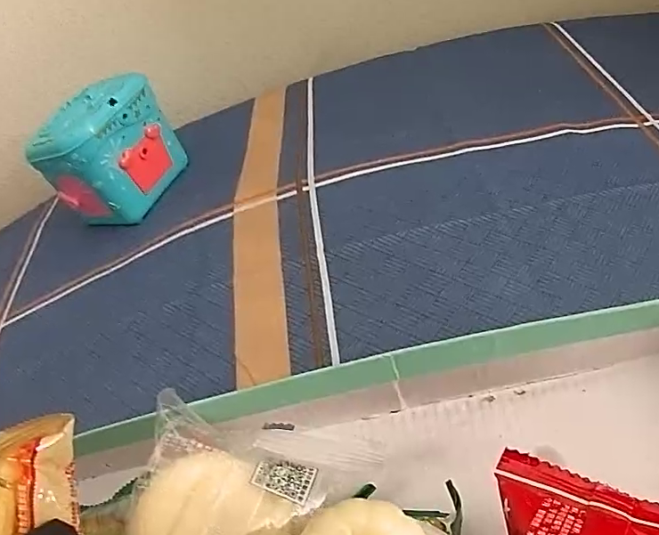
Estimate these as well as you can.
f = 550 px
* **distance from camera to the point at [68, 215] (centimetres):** 41
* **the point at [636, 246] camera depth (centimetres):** 22
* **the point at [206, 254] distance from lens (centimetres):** 30
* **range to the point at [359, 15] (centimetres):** 42
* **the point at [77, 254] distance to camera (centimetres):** 36
